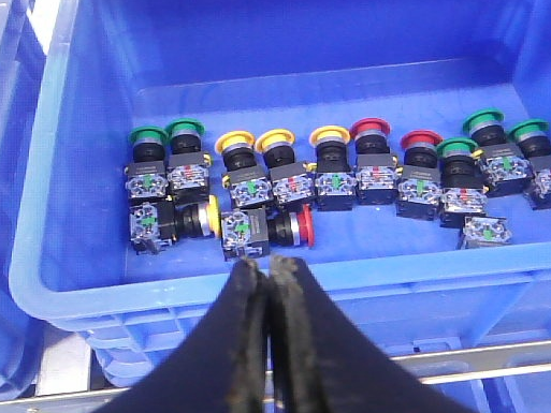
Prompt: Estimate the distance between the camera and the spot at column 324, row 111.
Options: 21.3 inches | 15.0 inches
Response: 21.3 inches

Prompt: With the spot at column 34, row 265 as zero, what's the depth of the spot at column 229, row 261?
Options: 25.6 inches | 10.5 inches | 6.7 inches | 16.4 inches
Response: 6.7 inches

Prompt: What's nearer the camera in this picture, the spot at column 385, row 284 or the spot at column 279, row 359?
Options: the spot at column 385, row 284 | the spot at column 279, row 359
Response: the spot at column 279, row 359

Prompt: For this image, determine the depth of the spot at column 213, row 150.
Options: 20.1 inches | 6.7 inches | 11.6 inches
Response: 20.1 inches

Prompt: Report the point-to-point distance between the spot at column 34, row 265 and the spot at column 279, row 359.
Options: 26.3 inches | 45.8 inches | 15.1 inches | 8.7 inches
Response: 8.7 inches

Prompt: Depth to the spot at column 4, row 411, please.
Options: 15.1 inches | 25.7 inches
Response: 15.1 inches

